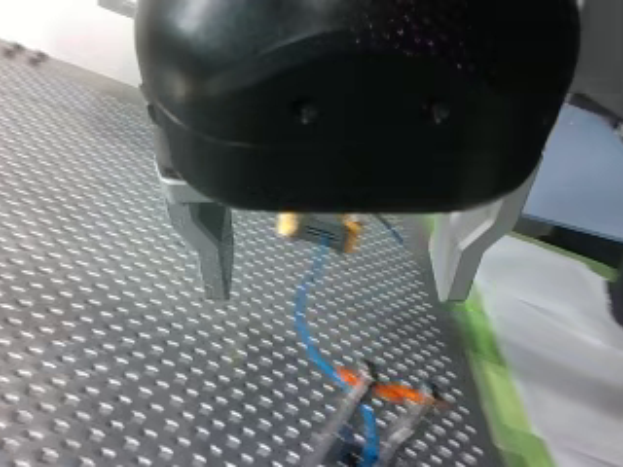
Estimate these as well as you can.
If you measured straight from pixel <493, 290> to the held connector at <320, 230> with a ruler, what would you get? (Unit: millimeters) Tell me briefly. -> It comes to 309 mm.
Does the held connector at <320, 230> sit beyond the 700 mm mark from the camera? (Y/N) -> N
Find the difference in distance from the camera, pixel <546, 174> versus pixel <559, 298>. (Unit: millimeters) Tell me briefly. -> By about 272 mm.
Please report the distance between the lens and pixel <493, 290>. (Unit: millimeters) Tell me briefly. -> About 697 mm.
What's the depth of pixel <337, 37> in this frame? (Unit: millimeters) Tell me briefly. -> The depth is 79 mm.
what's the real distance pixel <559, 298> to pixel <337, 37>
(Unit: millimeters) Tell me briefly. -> Roughly 768 mm in a straight line.
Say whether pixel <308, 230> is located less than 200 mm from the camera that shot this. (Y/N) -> N
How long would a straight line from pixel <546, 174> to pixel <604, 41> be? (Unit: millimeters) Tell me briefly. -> That's roughly 386 mm.
